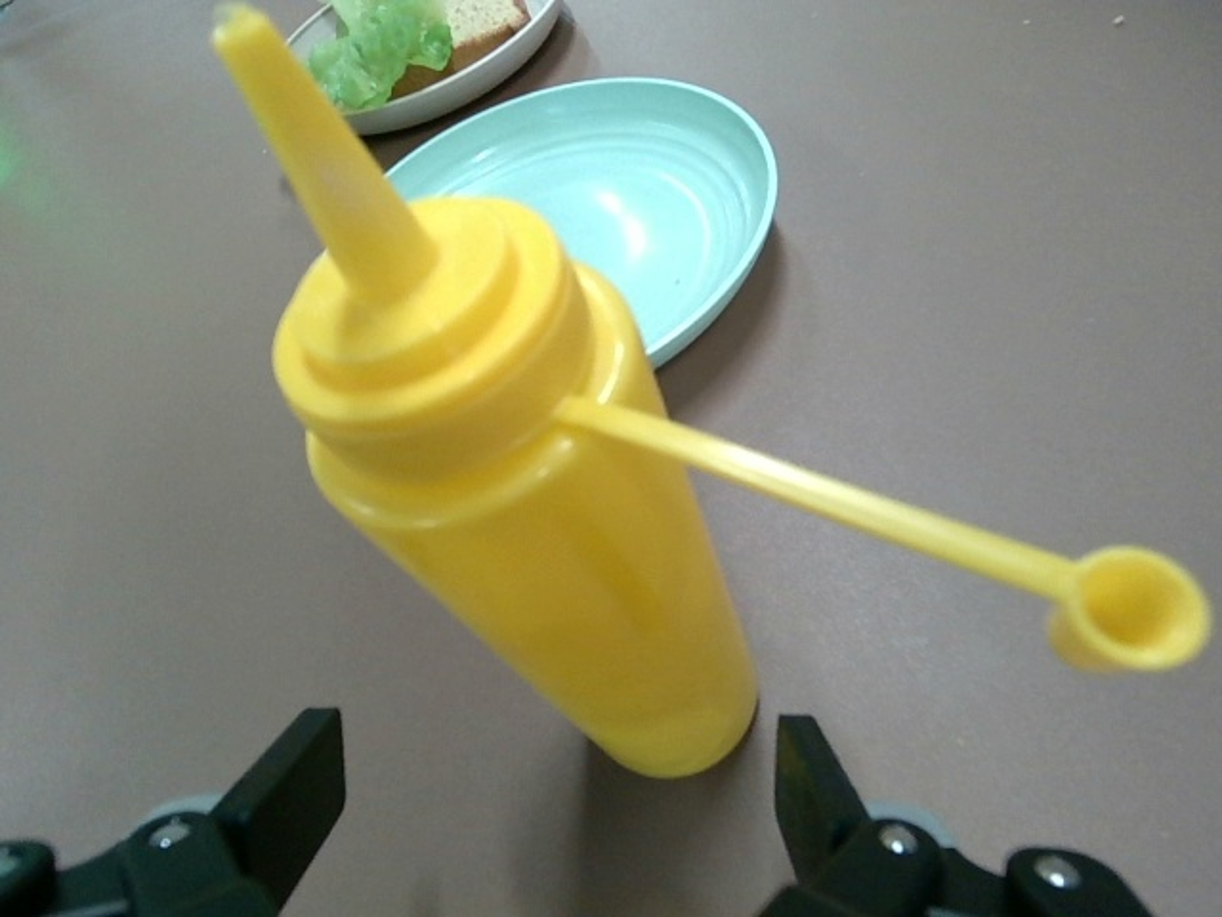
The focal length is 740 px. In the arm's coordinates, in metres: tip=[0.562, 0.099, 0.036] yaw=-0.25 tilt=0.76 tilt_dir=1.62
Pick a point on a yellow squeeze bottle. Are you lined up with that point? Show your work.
Yellow squeeze bottle: at (443, 325)
Spot straight below the gripper: (567, 731)
Error right in the picture ≈ 0.023 m (measured in the arm's xy plane; from this camera angle, the point appears left of the landing spot)
Error up in the picture ≈ 0.012 m
Picture right, in the arm's axes = (cos(yaw), sin(yaw)) = (cos(-0.25), sin(-0.25)) = (0.969, -0.247)
Picture up, in the arm's axes = (-sin(yaw), cos(yaw)) = (0.247, 0.969)
Move = error right × picture right + error up × picture up = 0.023 × (0.969, -0.247) + 0.012 × (0.247, 0.969) = (0.025, 0.006) m
New position = tip + move = (0.562, 0.099) + (0.025, 0.006) = (0.587, 0.105) m
Length of the move = √(0.025² + 0.006²) = 0.026 m
Lined up (within 0.02 m)? 0.026 ≥ 0.02, so no
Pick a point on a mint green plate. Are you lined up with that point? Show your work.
Mint green plate: at (652, 172)
Spot straight below the gripper: (567, 731)
Error right in the picture ≈ 0.021 m
Error up in the picture ≈ 0.250 m
Picture right, in the arm's axes = (cos(yaw), sin(yaw)) = (cos(-0.25), sin(-0.25)) = (0.969, -0.247)
Picture up, in the arm's axes = (-sin(yaw), cos(yaw)) = (0.247, 0.969)
Move = error right × picture right + error up × picture up = 0.021 × (0.969, -0.247) + 0.250 × (0.247, 0.969) = (0.082, 0.237) m
New position = tip + move = (0.562, 0.099) + (0.082, 0.237) = (0.644, 0.336) m
Length of the move = √(0.082² + 0.237²) = 0.251 m
Lined up (within 0.02 m)? 0.251 ≥ 0.02, so no
